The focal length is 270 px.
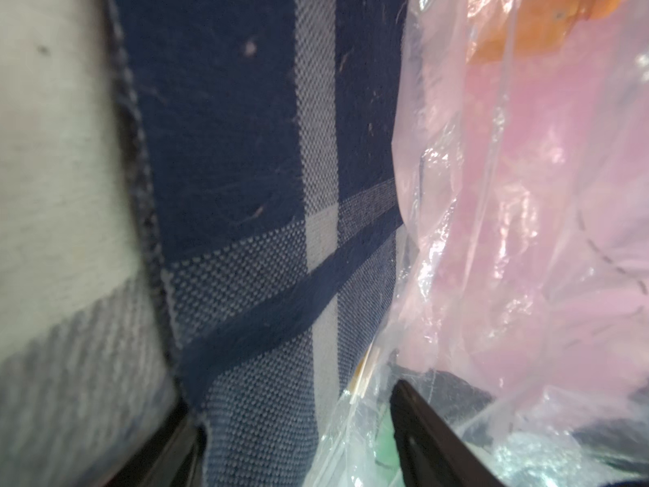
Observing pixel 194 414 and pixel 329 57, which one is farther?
pixel 329 57

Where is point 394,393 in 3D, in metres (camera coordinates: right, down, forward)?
(0.023, 0.048, 0.096)

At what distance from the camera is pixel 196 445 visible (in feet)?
0.260

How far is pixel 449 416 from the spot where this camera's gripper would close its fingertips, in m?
0.261

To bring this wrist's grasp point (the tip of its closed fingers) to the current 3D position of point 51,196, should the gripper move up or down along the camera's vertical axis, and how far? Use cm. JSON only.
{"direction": "up", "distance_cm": 5.7}

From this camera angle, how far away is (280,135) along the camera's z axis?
82 millimetres

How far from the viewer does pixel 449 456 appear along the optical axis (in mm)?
65

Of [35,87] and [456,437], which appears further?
[456,437]

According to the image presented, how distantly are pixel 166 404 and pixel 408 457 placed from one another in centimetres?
7.2

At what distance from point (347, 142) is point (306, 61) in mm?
44

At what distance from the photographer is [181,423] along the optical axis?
7.1cm

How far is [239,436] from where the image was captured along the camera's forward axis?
0.089 m

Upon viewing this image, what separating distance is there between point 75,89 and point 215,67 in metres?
0.027

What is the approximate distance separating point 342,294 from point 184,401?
3.61 inches

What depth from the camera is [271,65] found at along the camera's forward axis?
0.073m

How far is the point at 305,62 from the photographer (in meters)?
0.086

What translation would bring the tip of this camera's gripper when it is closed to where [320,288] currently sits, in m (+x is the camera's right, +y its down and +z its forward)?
(0.006, -0.030, 0.028)

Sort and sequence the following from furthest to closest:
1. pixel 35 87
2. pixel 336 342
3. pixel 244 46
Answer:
pixel 336 342 > pixel 244 46 > pixel 35 87

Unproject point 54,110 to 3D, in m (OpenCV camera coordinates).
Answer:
(-0.045, -0.021, 0.041)

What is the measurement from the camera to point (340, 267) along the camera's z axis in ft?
0.463

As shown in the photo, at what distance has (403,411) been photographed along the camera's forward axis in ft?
0.288

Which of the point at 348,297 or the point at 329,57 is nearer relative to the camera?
the point at 329,57

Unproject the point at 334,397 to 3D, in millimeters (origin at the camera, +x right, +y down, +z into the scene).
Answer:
(5, 83, 159)

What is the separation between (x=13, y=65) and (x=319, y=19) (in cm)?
8.2

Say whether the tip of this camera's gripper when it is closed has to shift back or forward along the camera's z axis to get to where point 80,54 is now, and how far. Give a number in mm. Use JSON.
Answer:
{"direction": "back", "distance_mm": 53}

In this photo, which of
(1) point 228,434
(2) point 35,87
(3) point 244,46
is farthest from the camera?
(1) point 228,434

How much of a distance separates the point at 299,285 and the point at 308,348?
0.031 metres
